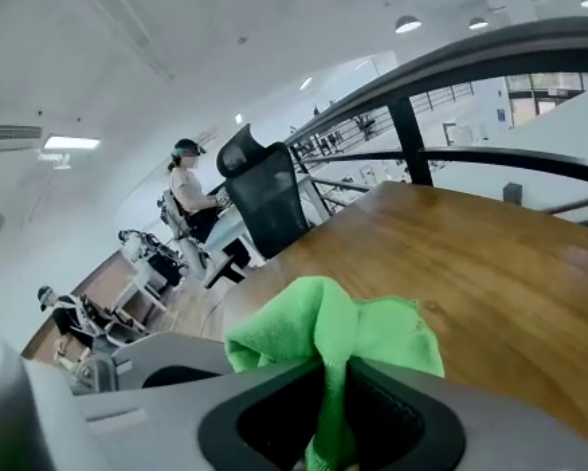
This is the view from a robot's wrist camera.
If I'm looking through this camera, how far away is the green cloth at (336, 325)?
3.9 inches

Is point (403, 113) more in the foreground than point (445, 303)? (yes/no)
no

which one closer to camera, point (371, 369) or point (365, 97)?
point (371, 369)

Which of point (403, 188) or point (204, 90) is the shorter distance from the camera?
point (403, 188)

I'd like the distance from the camera to point (330, 258).
16.3 inches

Quick check: how far is the green cloth at (336, 325) from point (330, 258)?
12.6 inches

